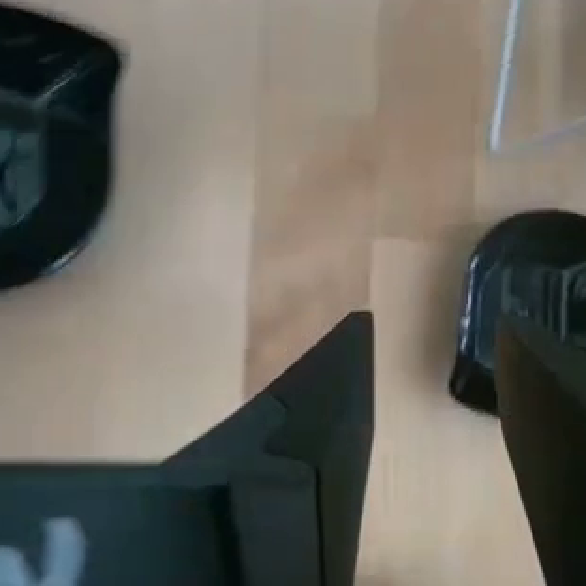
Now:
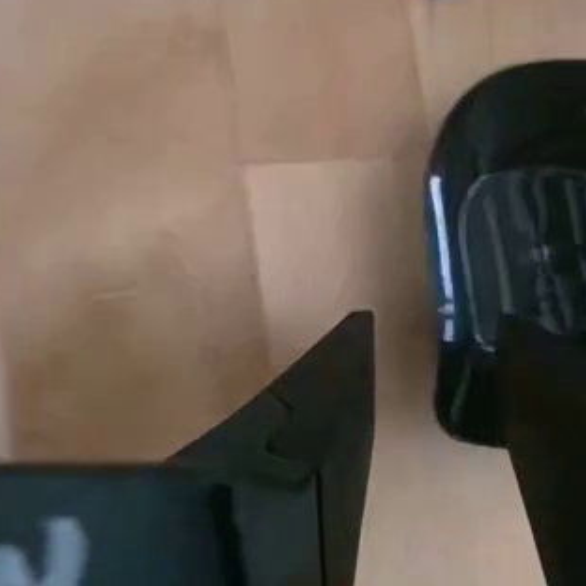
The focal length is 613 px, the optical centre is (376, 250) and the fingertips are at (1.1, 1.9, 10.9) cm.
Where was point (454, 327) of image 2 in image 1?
[465, 344]
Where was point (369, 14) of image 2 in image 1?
[453, 160]
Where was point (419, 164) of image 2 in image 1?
[467, 254]
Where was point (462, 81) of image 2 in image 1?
[502, 211]
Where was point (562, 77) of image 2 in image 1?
[554, 224]
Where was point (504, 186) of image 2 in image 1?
[512, 272]
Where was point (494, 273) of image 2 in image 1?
[494, 325]
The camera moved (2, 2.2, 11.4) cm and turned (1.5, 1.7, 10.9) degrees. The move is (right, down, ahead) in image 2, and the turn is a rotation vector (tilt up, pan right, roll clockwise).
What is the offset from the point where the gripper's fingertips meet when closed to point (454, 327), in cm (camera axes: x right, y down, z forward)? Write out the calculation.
In image 1: (465, 344)
Lens distortion: small, but the point shifts too little to triangulate reliably
Depth by eye ≈ 11.9 cm
Right of the camera = (x − centre x) × depth ÷ focal length = (454 − 376) × 11.9 ÷ 613 = 1.5 cm
Down from the camera = (y − centre y) × depth ÷ focal length = (327 − 250) × 11.9 ÷ 613 = 1.5 cm
Offset = (right, down, depth) − fingertips = (1.5, 1.5, 11.9) − (1.1, 1.9, 10.9) = (0.4, -0.4, 1.0) cm
Is that point where the fingertips would close? maybe
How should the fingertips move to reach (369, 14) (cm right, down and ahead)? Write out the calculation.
In image 1: (453, 160)
Lens distortion: small
Corrected for the turn = (453, 160) rotated by (-1.5, -1.7, -10.9) degrees = (418, 165)
Shift in y = 165 − 14 = 151 px
Pixels from centre = 165 − 250 = -85 px
Depth = (focal length × move down − pixels from centre × move ahead) ÷ shift = (613 × 2.2 − (-85) × 11.4) ÷ 151 = (1348.6 − (-969)) ÷ 151 = 2317.6 ÷ 151 = 15.3 cm
Right of the camera = (x − centre x) × depth ÷ focal length = (369 − 376) × 15.3 ÷ 613 = -0.2 cm
Down from the camera = (y − centre y) × depth ÷ focal length = (14 − 250) × 15.3 ÷ 613 = -5.9 cm
Offset = (right, down, depth) − fingertips = (-0.2, -5.9, 15.3) − (1.1, 1.9, 10.9) = (-1.3, -7.8, 4.4) cm
Is that point where the fingertips would close? no
